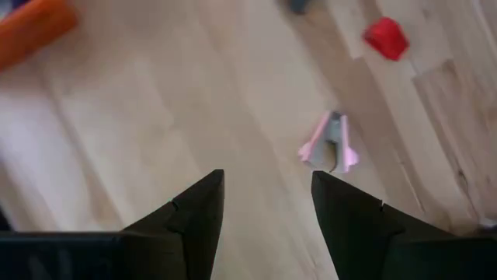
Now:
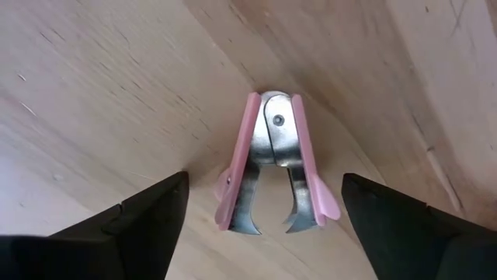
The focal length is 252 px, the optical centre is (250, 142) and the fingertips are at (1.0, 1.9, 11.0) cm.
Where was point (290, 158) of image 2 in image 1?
[337, 140]
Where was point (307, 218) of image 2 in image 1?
[341, 166]
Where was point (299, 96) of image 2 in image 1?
[345, 115]
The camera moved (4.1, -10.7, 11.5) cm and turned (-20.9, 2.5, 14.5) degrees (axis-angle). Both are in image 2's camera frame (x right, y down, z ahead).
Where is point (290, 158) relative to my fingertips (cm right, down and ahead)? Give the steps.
Match in image 1: (337, 140)
Lens distortion: small
Without the rotation = (337, 140) rotated by (20.9, -2.5, -14.5) degrees = (316, 22)
Disparity in y = 22 − 158 = -136 px
Pixels from centre = 22 − 142 = -120 px
Depth = (focal length × move down − pixels from centre × move ahead) ÷ disparity = (252 × (-10.7) − (-120) × 11.5) ÷ (-136) = (-2696.4 − (-1380)) ÷ (-136) = -1316.4 ÷ (-136) = 9.7 cm
Right of the camera = (x − centre x) × depth ÷ focal length = (290 − 250) × 9.7 ÷ 252 = 1.5 cm
Down from the camera = (y − centre y) × depth ÷ focal length = (158 − 142) × 9.7 ÷ 252 = 0.6 cm
Offset = (right, down, depth) − fingertips = (1.5, 0.6, 9.7) − (1.0, 1.9, 11.0) = (0.5, -1.3, -1.3) cm
Is that point where the fingertips would close? maybe
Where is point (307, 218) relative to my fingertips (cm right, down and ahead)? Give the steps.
Match in image 1: (341, 166)
Lens distortion: small
Without the rotation = (341, 166) rotated by (20.9, -2.5, -14.5) degrees = (324, 50)
Disparity in y = 50 − 218 = -168 px
Pixels from centre = 50 − 142 = -92 px
Depth = (focal length × move down − pixels from centre × move ahead) ÷ disparity = (252 × (-10.7) − (-92) × 11.5) ÷ (-168) = (-2696.4 − (-1058)) ÷ (-168) = -1638.4 ÷ (-168) = 9.8 cm
Right of the camera = (x − centre x) × depth ÷ focal length = (307 − 250) × 9.8 ÷ 252 = 2.2 cm
Down from the camera = (y − centre y) × depth ÷ focal length = (218 − 142) × 9.8 ÷ 252 = 3.0 cm
Offset = (right, down, depth) − fingertips = (2.2, 3.0, 9.8) − (1.0, 1.9, 11.0) = (1.2, 1.1, -1.2) cm
Is that point where the fingertips would close? yes
